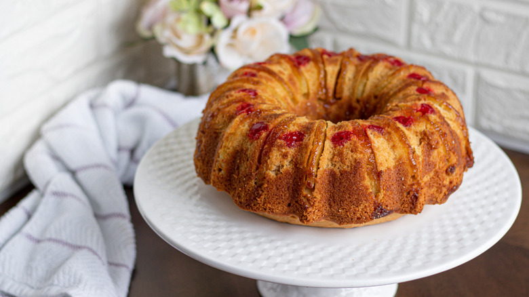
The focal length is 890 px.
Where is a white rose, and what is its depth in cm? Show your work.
Pixel: (251, 41)
Opposite edges: (215, 51), (287, 30)
Size in pixels = sqrt((287 - 215)^2 + (51 - 30)^2) = 75 px
Actual size ≈ 8.7 cm
Depth = focal length * actual size / size in pixels = 890 * 8.7 / 75 = 103.2 cm
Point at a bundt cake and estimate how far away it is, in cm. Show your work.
Pixel: (332, 137)
Opposite edges: (198, 135), (468, 142)
Size in pixels = sqrt((468 - 198)^2 + (142 - 135)^2) = 270 px
Actual size ≈ 22.8 cm
Depth = focal length * actual size / size in pixels = 890 * 22.8 / 270 = 75.2 cm
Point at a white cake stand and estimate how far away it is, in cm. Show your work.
Pixel: (324, 247)
Opposite edges: (145, 220), (503, 233)
Size in pixels = sqrt((503 - 145)^2 + (233 - 220)^2) = 358 px
Actual size ≈ 30.0 cm
Depth = focal length * actual size / size in pixels = 890 * 30.0 / 358 = 74.6 cm
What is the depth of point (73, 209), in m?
0.898
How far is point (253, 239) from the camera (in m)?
0.738
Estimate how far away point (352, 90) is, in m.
0.843
